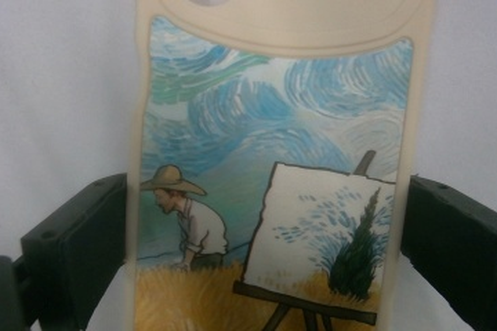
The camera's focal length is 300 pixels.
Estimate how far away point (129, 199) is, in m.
0.080
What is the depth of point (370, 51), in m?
0.076
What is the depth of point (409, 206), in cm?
8.1
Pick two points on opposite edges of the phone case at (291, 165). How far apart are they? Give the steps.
True size ≈ 7.7 cm
Edge pixels: (130, 165), (409, 165)
Apparent size = 409 - 130 = 279 px
